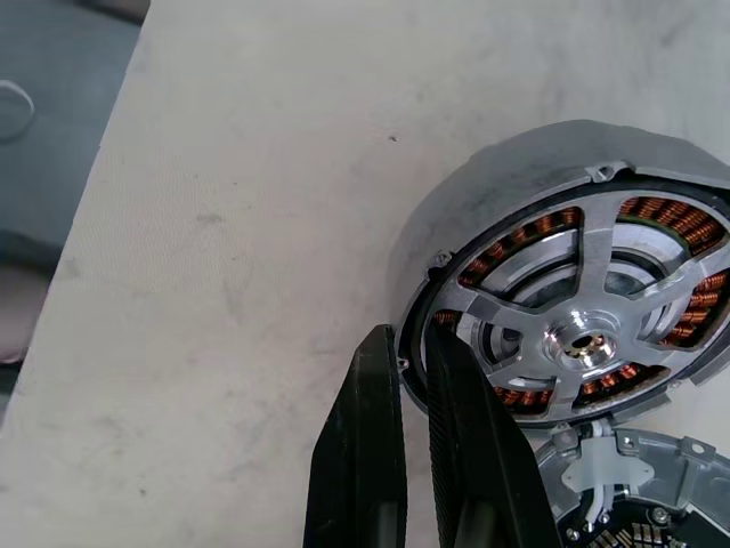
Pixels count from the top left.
<question>motor housing visible? (yes/no)</question>
<answer>yes</answer>
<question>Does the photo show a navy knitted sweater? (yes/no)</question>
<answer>no</answer>
<question>Depth reading at the spoked rotor at (583, 339)? Write "NOT_FOUND" for anything that's not in the picture.</question>
<answer>4.2 in</answer>
<question>Give me the range from the camera to the spot at pixel (658, 220).</question>
<answer>3.6 in</answer>
<question>If I'm looking through this camera, how far away is the spot at pixel (724, 43)?</question>
<answer>6.5 in</answer>
